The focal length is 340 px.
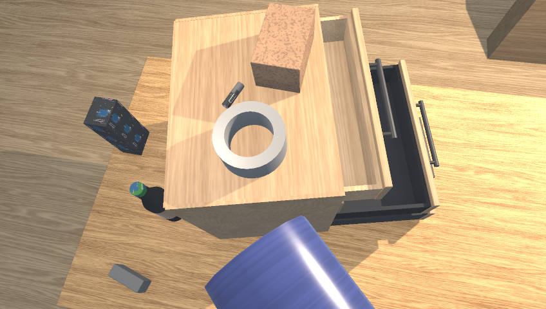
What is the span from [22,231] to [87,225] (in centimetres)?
109.1

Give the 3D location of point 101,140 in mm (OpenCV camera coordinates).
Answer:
(-937, -76, 1844)

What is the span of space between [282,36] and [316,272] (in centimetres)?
41.9

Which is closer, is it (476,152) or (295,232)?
(295,232)

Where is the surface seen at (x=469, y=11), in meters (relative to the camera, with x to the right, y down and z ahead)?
(1.135, -0.823, 1.950)

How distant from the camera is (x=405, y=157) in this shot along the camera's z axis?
812mm

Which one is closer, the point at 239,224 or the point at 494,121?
the point at 239,224

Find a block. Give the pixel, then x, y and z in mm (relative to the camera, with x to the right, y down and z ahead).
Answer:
(129, 278), at (-348, 301, 820)

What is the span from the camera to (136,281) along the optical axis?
816 millimetres

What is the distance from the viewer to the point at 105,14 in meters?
2.171

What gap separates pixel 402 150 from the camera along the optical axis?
822 millimetres

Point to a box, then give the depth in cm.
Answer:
(116, 125), 85.0 cm

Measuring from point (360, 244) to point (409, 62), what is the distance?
1356mm

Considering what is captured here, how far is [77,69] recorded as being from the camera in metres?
2.032

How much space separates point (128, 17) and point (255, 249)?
232.1 cm

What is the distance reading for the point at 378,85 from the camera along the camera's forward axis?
2.925 ft

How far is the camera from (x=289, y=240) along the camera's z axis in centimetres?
23.5

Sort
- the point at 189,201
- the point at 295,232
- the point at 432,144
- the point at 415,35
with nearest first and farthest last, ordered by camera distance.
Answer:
the point at 295,232 < the point at 189,201 < the point at 432,144 < the point at 415,35

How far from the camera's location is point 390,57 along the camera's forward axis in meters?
1.883
